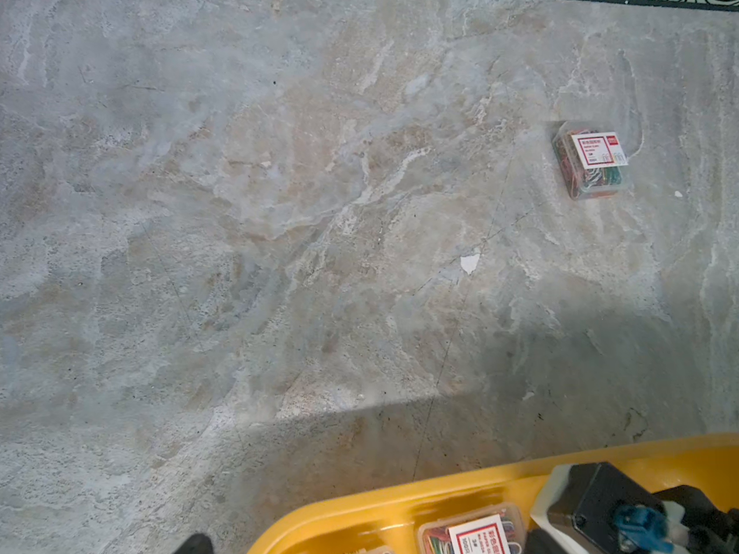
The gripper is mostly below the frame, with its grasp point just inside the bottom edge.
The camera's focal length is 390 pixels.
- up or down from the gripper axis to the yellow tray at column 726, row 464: Down.
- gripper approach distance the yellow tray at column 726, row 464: 5.0 inches.
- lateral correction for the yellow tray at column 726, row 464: Right.
